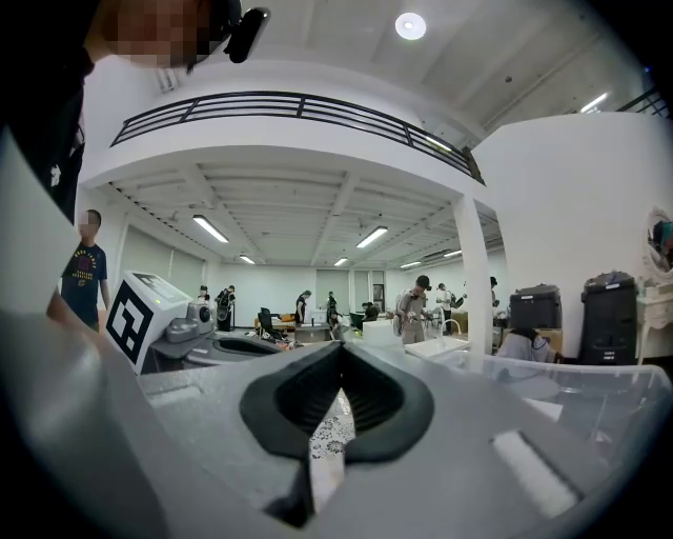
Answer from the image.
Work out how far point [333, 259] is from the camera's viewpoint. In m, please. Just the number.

5.58

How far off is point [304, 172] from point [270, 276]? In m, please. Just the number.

4.42

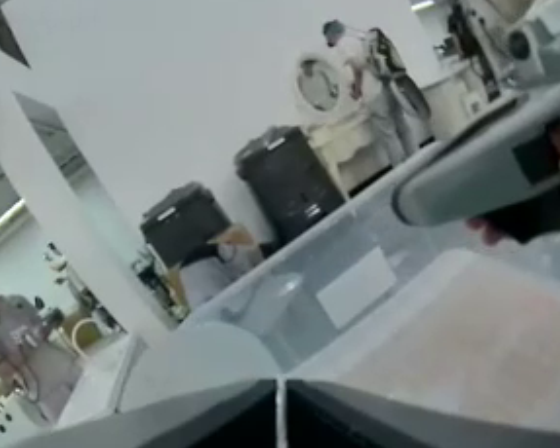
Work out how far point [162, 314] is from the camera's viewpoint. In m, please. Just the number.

1.98

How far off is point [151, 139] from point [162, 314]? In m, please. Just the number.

1.55

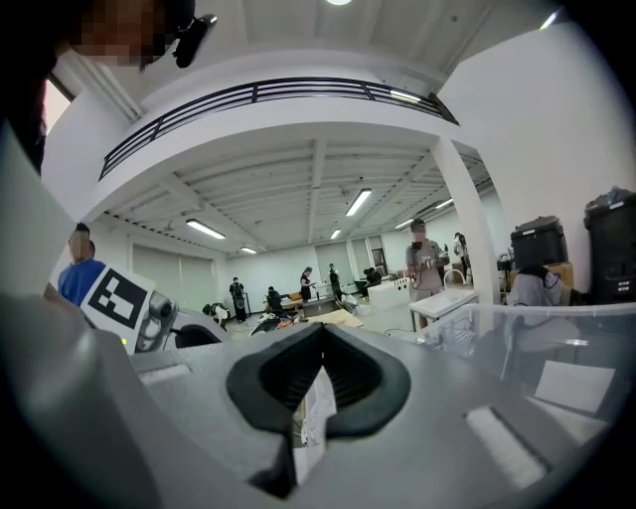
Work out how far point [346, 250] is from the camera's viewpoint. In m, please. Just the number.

5.29

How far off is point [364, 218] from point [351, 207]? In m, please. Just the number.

1.61

